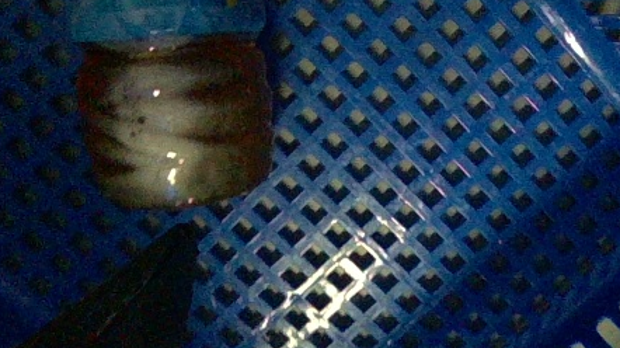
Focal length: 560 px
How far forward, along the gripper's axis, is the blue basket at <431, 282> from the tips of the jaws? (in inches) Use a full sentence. To be level with the blue basket at <431, 282>, the gripper must still advance 4.1 inches.
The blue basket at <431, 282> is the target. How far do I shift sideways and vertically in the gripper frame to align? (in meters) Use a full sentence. The sideways and vertical offset from the gripper's axis to the blue basket at <431, 282> is 0.018 meters right and 0.118 meters down.
